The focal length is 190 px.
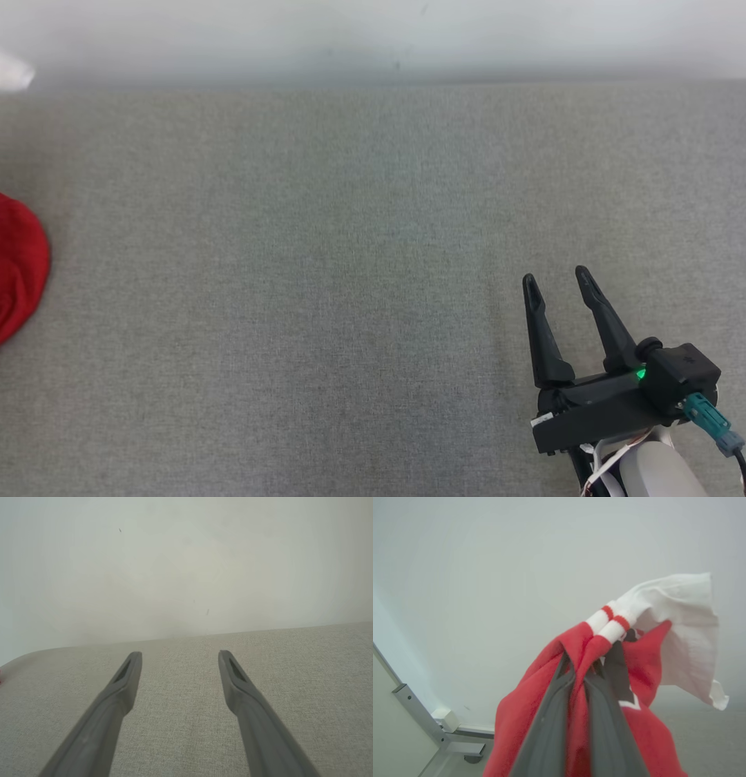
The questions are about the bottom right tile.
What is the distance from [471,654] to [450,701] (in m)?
0.243

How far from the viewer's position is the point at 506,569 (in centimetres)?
45.8

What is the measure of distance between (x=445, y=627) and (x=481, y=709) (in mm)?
297

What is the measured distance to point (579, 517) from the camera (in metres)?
0.377

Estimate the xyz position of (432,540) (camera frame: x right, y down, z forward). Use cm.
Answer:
(-31.2, -23.9, 48.4)

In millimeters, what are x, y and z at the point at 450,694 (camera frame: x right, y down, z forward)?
(-377, 201, 667)

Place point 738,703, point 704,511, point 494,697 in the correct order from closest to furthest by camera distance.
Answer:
point 704,511
point 738,703
point 494,697

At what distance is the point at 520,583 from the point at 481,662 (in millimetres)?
276

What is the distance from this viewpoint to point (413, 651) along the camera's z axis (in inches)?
25.28

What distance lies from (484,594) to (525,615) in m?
0.119

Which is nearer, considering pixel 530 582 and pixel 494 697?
pixel 530 582

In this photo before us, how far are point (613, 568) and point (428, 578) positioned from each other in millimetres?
480

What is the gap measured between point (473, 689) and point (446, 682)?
0.337 ft

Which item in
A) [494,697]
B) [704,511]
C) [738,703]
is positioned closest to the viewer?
[704,511]

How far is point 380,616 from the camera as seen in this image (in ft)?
2.049

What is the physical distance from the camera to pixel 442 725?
713 millimetres

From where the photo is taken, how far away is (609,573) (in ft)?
1.294

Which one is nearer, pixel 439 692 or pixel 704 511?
pixel 704 511

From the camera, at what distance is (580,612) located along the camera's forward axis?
0.440 metres

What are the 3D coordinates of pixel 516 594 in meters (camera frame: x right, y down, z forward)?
(-0.103, -0.103, 0.471)

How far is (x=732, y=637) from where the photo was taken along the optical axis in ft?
1.179

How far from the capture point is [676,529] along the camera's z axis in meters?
0.334
